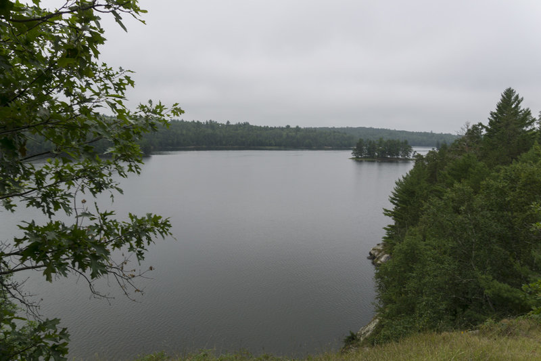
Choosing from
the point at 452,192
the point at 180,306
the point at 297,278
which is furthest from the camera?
the point at 297,278

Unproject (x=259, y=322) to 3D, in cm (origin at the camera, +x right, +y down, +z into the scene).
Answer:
(-63, 798, 1652)

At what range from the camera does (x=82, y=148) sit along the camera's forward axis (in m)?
2.51

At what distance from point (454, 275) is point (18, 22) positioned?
14050mm

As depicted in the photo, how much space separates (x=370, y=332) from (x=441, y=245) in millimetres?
5473

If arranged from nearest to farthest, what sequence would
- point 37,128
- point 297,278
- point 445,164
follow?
point 37,128, point 297,278, point 445,164

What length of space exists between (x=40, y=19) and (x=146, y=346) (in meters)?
16.1

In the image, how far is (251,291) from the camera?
19266 mm

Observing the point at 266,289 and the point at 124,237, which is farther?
the point at 266,289

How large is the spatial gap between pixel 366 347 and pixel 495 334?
5.13 meters

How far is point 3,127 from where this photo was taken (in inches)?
82.3

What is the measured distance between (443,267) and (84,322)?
702 inches

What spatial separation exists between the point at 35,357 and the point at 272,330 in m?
15.4

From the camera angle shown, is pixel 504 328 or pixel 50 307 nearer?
pixel 504 328

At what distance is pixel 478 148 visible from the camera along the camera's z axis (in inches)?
1348

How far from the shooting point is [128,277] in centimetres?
383

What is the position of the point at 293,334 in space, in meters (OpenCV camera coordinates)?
(1.25, 8.25, 15.72)

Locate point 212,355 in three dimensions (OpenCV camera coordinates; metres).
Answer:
(-1.97, 5.89, 9.87)

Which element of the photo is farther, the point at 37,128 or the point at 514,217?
the point at 514,217

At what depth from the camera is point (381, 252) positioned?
25.0m

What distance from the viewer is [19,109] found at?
6.63 feet

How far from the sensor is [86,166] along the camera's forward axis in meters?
3.57

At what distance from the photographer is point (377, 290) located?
19.1 meters
